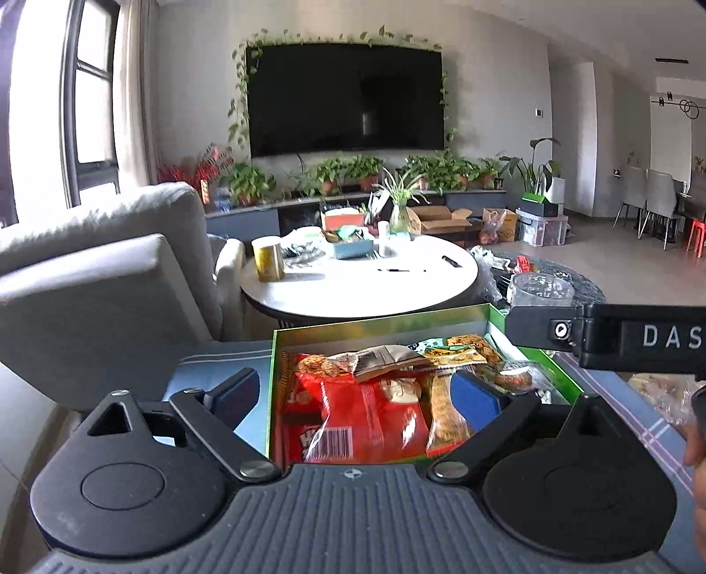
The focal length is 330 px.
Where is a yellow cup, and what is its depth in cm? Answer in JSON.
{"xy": [268, 247], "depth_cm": 91.1}
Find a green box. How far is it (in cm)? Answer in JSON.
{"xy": [479, 319], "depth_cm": 40.7}
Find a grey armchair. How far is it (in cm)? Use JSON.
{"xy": [109, 292], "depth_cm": 39.0}
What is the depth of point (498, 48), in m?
2.264
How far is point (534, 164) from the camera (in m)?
2.702
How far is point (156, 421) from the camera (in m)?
0.082
